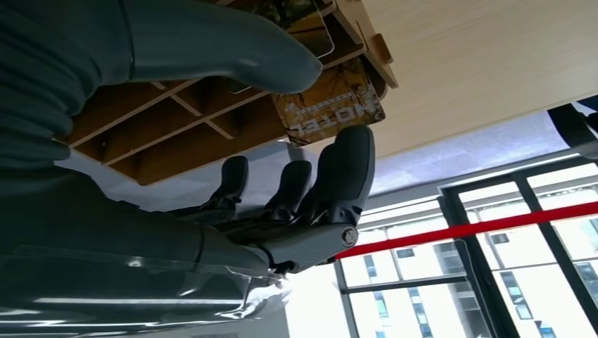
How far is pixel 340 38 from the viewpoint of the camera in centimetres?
13.6

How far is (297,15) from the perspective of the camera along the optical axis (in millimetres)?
121

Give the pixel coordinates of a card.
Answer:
[329,105]

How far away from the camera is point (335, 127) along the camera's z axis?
0.164 m
